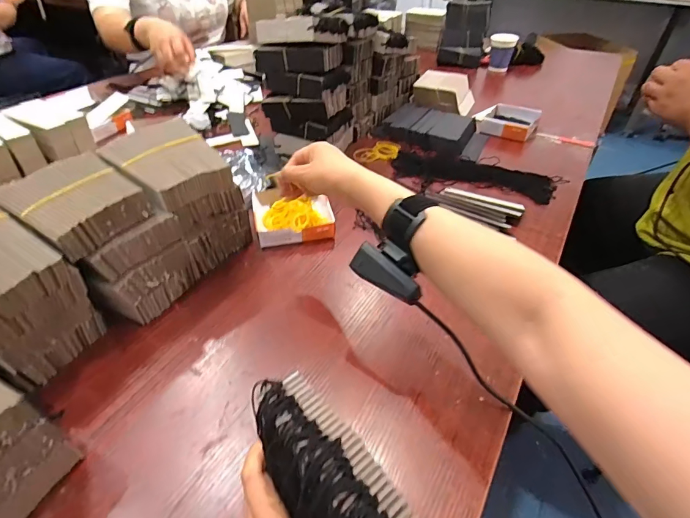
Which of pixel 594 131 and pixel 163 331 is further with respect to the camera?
pixel 594 131

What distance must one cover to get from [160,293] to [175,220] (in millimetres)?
87

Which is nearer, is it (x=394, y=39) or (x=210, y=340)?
(x=210, y=340)

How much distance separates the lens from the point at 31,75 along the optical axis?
73.31 inches

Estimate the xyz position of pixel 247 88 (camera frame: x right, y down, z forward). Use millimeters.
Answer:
(-254, -444, 1031)

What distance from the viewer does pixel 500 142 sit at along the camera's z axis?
87.3cm

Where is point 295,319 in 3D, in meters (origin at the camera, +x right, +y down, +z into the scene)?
(-0.059, 0.073, 0.473)

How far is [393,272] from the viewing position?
36.1 centimetres

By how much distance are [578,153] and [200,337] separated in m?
0.791

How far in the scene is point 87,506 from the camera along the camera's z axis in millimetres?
316

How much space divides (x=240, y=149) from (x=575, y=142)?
696 millimetres

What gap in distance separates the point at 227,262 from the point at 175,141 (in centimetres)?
16.8

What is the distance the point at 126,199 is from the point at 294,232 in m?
0.221

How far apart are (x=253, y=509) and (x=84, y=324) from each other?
0.948ft

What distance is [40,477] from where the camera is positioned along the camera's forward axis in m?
0.303

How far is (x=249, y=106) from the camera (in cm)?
98.1

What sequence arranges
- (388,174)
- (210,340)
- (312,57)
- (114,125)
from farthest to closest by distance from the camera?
1. (114,125)
2. (388,174)
3. (312,57)
4. (210,340)

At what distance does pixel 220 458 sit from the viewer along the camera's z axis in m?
0.345

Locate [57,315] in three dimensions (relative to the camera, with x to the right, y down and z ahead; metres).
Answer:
(-0.277, 0.055, 0.381)

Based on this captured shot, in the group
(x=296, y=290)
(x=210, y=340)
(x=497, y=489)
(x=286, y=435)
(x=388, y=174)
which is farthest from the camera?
(x=497, y=489)

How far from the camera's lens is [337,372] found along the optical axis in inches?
16.28

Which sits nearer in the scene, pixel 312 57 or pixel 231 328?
pixel 231 328

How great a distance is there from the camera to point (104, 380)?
0.396 m
